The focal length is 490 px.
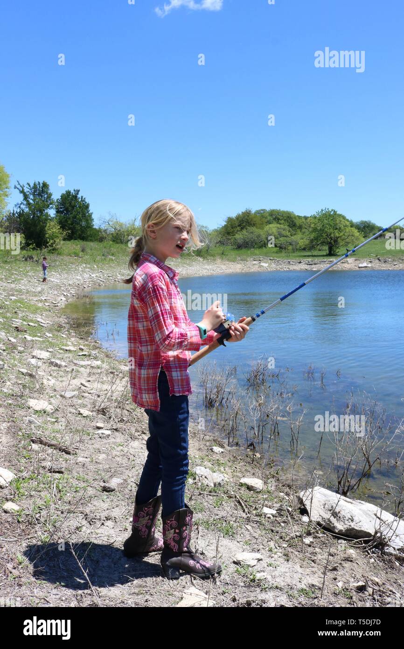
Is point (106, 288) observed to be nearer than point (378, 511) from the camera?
No

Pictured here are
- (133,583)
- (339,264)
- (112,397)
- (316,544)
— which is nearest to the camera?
(133,583)

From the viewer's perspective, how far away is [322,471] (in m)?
5.46

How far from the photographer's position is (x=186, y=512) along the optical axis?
2.80 metres

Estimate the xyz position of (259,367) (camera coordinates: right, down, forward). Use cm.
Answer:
(104, 77, 892)

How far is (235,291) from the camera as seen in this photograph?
30.9 meters

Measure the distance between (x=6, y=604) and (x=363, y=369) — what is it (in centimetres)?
877

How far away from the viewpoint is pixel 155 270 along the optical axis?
8.50ft

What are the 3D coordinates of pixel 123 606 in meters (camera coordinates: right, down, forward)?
(-0.39, 1.41, 2.47)

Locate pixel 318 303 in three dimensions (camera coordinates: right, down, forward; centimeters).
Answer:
(561, -102, 2367)

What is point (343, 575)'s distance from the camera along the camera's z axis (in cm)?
316

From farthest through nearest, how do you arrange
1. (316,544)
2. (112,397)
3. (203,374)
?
(203,374) > (112,397) > (316,544)

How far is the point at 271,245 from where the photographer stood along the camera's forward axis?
64.6m

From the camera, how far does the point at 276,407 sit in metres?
7.04

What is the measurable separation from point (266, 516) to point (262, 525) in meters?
0.18

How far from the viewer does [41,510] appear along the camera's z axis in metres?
3.22

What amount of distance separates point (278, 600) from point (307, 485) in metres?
2.30

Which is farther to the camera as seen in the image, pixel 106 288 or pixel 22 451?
pixel 106 288

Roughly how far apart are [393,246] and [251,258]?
1758 centimetres

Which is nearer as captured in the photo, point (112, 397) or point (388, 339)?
point (112, 397)

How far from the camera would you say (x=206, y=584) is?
2.79 metres

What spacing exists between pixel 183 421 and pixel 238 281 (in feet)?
124

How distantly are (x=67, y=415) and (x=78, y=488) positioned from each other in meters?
1.68
